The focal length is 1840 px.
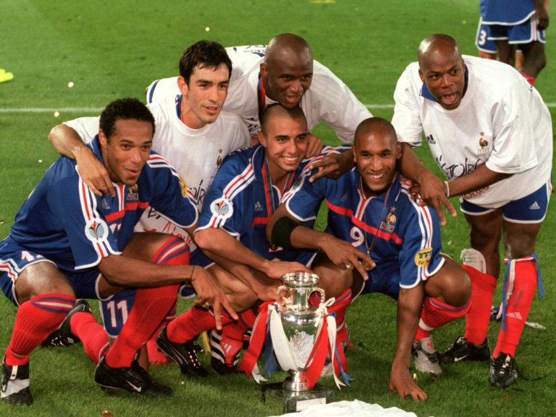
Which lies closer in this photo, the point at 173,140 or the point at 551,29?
the point at 173,140

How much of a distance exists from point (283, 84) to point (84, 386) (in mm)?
1878

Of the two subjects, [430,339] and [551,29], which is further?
[551,29]

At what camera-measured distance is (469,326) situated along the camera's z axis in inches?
367

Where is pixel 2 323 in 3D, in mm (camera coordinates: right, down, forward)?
(-1455, 609, 9756)

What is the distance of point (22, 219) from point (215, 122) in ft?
4.53

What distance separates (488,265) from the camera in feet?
32.6

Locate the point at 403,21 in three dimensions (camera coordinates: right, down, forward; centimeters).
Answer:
(209, -311, 3067)

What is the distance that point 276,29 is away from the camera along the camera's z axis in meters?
28.8

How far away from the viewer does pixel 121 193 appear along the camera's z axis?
8359 millimetres

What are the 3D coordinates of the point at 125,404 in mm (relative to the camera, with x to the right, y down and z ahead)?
(-670, 859, 8093)

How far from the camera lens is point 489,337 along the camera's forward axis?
979cm

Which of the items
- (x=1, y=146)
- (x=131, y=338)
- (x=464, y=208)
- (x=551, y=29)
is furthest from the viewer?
(x=551, y=29)

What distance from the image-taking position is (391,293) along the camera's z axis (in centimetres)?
925

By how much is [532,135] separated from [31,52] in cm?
1695

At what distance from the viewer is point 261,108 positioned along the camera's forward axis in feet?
31.6

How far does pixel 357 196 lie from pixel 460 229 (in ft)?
13.9

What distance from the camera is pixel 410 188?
28.6 feet

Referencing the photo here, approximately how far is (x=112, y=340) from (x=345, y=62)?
16.1m

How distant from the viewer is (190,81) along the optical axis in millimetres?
9156

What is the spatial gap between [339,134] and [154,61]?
565 inches

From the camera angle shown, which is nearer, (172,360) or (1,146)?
(172,360)

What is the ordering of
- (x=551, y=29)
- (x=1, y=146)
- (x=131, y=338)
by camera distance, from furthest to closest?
(x=551, y=29), (x=1, y=146), (x=131, y=338)
